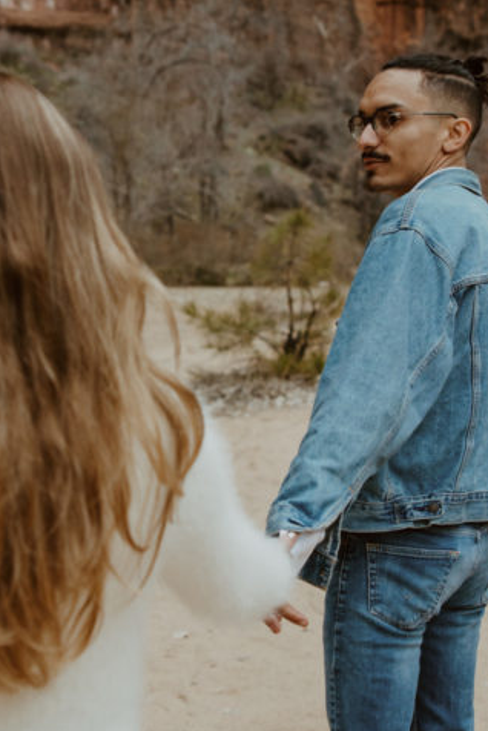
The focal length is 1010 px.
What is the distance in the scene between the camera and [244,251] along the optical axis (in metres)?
24.8

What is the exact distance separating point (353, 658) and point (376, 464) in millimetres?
350

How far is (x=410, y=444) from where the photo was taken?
1.87 meters

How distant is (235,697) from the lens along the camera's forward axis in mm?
4131

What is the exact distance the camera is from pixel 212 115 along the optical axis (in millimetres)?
30597

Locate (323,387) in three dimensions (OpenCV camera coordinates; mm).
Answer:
(136, 38, 1782)

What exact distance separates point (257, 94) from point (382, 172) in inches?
1373

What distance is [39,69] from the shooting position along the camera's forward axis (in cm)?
3089

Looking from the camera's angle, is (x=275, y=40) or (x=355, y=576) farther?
(x=275, y=40)

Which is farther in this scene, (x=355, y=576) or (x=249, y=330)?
(x=249, y=330)

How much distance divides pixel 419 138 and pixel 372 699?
1.06 meters

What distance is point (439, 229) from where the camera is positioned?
183cm

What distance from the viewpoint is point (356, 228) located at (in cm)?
3277

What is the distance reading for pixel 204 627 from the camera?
4.86 meters

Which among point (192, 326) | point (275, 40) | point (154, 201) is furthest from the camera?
point (275, 40)

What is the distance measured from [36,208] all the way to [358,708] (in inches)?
46.7

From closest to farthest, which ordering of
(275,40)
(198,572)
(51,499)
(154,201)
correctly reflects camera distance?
(51,499) < (198,572) < (154,201) < (275,40)

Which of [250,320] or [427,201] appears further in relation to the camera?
[250,320]

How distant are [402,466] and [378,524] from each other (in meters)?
0.12

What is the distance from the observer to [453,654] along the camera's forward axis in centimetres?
199

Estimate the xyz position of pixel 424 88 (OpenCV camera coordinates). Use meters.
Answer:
(0.35, -0.55, 2.02)

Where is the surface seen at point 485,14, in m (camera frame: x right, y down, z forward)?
(9.39, -13.71, 40.12)

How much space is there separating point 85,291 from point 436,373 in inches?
37.5
